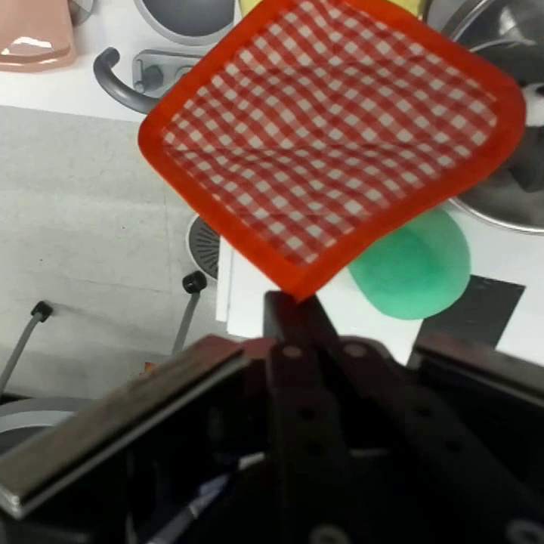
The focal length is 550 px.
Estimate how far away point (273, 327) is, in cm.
15.1
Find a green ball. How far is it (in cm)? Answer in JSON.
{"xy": [412, 269], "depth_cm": 29.1}
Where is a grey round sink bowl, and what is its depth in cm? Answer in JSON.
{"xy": [190, 21], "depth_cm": 66.9}
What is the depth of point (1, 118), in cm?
137.2
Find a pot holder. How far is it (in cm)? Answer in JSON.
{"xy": [348, 165], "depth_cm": 15.8}
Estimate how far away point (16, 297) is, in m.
1.69
